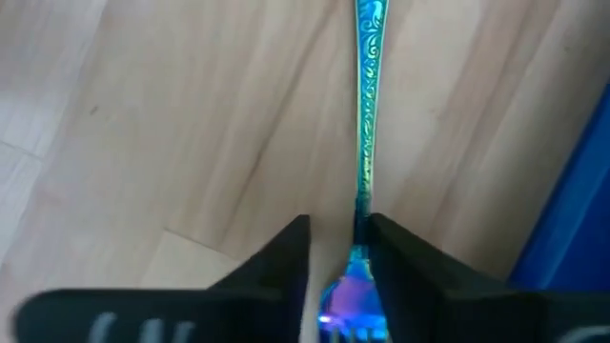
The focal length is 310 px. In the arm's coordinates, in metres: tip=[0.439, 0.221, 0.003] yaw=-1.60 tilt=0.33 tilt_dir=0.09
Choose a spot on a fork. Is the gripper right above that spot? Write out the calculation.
Fork: at (350, 317)
Where the gripper would land: (336, 224)
Offset right in the picture ≈ 0.005 m
Offset up in the picture ≈ -0.030 m
Picture right, in the arm's axes = (cos(yaw), sin(yaw)) = (cos(-1.60), sin(-1.60)) = (-0.029, -1.000)
Picture up, in the arm's axes = (-sin(yaw), cos(yaw)) = (1.000, -0.029)
Move = offset right × picture right + offset up × picture up = 0.005 × (-0.029, -1.000) + (-0.030) × (1.000, -0.029) = (-0.030, -0.004) m
Target = tip + move = (0.439, 0.221) + (-0.030, -0.004) = (0.409, 0.217) m
Length of the move = √((-0.030)² + (-0.004)²) = 0.030 m
Lined up (within 0.02 m)? 0.030 ≥ 0.02, so no
